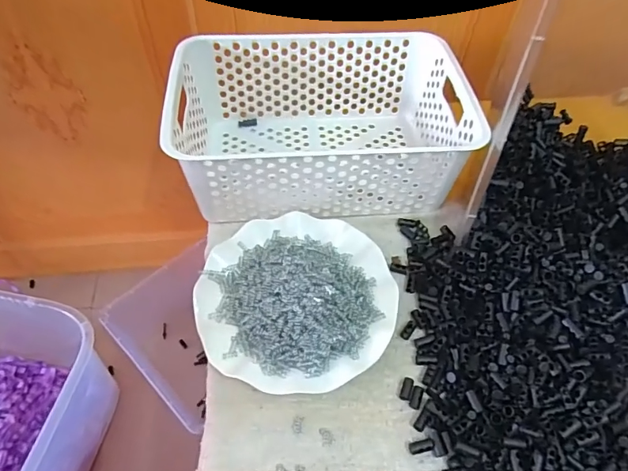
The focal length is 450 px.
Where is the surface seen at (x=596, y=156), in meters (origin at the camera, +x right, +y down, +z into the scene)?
(0.308, -0.086, 0.487)

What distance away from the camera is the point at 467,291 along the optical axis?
424mm

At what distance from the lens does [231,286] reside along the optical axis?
424mm

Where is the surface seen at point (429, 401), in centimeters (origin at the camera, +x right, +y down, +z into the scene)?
(9.7, 14.0, 37.6)

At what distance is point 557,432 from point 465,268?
15.4 centimetres

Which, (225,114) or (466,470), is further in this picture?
(225,114)

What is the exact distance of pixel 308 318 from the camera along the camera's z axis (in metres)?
0.376

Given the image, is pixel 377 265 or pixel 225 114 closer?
pixel 377 265

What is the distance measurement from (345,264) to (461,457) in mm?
191

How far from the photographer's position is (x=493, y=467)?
0.346m

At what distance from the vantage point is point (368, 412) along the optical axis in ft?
1.238

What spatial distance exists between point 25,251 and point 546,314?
956 mm

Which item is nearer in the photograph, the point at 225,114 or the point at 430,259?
the point at 430,259

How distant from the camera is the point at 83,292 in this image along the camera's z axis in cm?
96.9

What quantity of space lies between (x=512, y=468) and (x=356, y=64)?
45.2cm

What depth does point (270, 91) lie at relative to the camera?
0.564 meters

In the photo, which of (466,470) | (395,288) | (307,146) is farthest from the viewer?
(307,146)

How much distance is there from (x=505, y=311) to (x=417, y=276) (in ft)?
0.284

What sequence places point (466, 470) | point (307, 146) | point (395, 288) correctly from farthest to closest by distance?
1. point (307, 146)
2. point (395, 288)
3. point (466, 470)

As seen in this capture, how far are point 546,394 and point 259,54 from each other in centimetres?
45.8

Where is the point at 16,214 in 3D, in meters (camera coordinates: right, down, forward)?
(-0.566, -0.040, 0.849)

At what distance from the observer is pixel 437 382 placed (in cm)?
38.9

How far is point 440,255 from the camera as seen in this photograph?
45.3 centimetres
